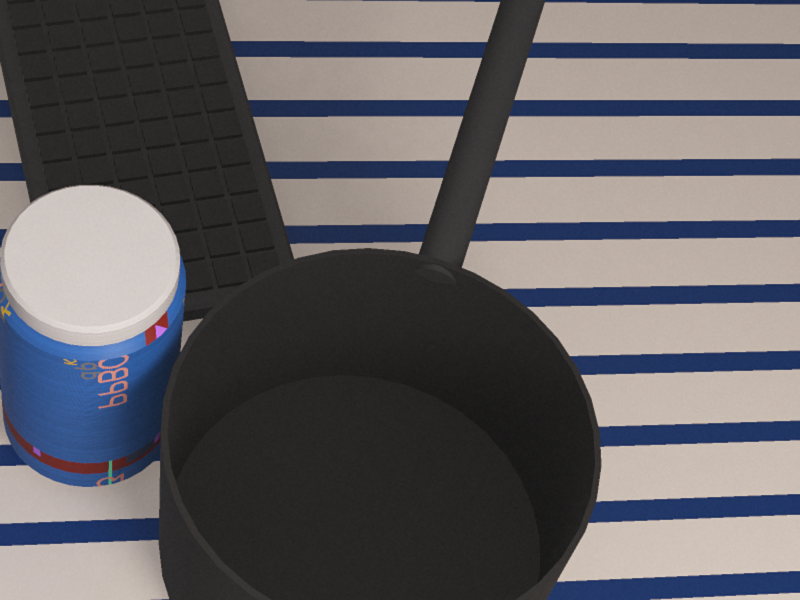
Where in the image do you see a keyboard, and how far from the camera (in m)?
(147, 125), 1.066 m

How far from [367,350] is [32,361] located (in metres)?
0.195

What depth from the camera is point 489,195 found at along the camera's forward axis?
1094 millimetres

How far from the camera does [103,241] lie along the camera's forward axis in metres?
0.864

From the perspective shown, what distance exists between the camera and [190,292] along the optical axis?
101.5 centimetres

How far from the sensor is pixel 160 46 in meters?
1.097

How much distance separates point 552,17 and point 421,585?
38.9 cm

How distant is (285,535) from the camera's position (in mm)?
959

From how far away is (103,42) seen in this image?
1093mm

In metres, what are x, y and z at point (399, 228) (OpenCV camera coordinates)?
(0.000, -0.040, 1.073)

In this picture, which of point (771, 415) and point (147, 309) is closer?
point (147, 309)

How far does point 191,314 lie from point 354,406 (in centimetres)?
9.9

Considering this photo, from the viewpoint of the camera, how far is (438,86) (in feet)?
3.711

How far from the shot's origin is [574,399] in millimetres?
907

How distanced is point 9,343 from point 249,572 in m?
0.170

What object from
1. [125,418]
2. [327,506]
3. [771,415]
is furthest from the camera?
[771,415]

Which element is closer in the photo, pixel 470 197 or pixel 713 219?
pixel 470 197

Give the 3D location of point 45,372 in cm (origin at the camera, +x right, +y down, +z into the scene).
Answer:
(-15.9, 3.3, 86.8)
